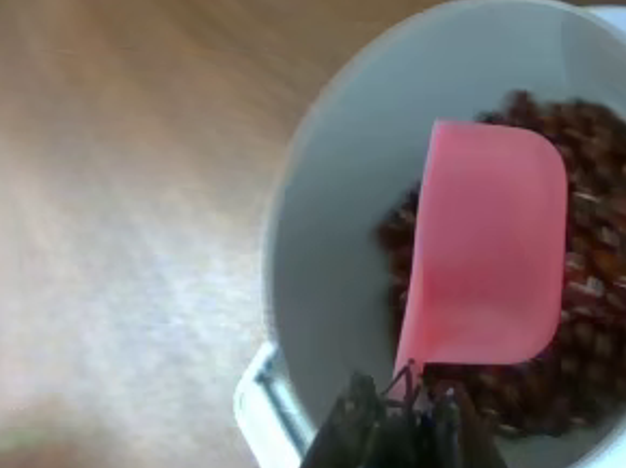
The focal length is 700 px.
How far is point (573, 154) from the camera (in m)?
0.195
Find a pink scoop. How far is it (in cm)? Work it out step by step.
Location: (482, 309)
Opposite edges: (474, 363), (508, 128)
Apparent span = √((508 − 474)² + (363 − 128)²) = 237 px
Real span ≈ 3.7 cm
Distance = focal length × real span ÷ apparent span = 700 × 3.7 ÷ 237 = 10.9 cm
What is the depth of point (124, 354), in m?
0.368
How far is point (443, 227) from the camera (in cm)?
10.6
